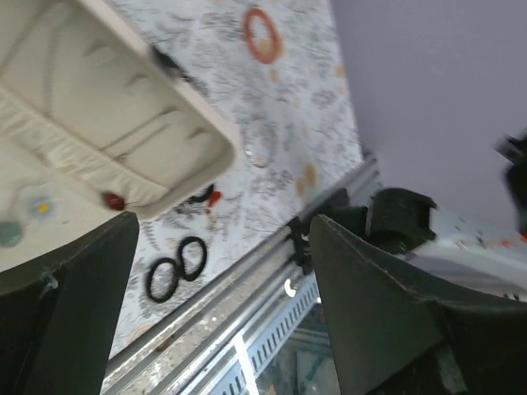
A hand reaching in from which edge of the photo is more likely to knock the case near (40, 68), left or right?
left
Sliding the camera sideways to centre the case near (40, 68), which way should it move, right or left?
left
